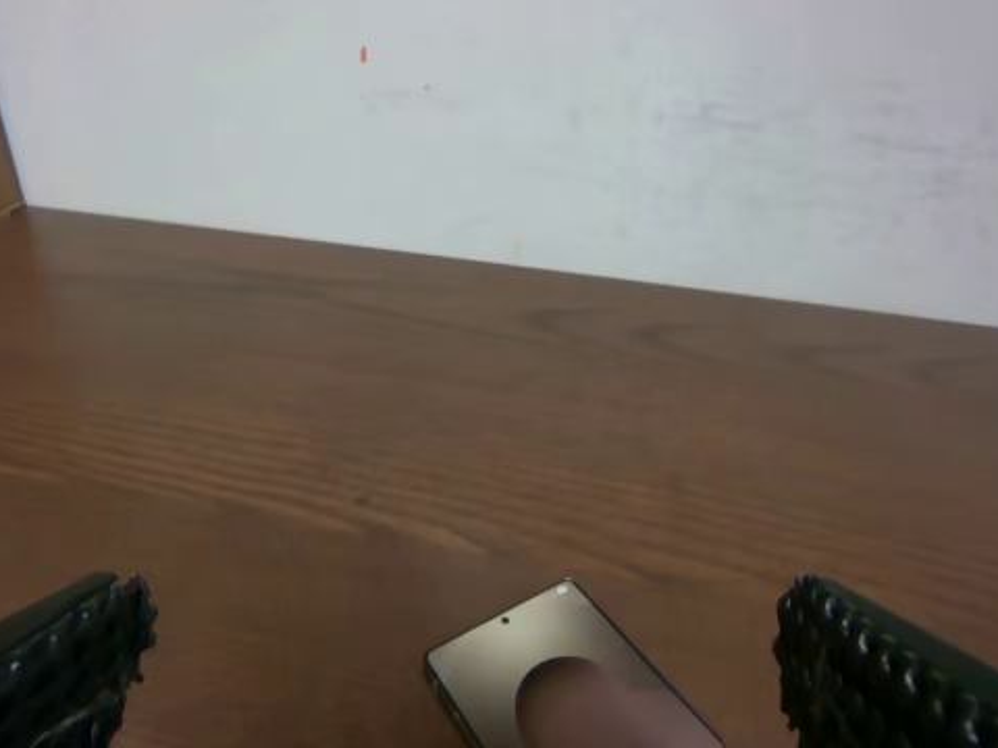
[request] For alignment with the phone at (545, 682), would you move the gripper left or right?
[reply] Confirmed: right.
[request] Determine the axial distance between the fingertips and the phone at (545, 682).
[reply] The phone at (545, 682): 10.5 cm.
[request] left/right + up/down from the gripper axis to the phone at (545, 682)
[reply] It's 3.1 cm to the right and 14.2 cm down in the gripper's frame.
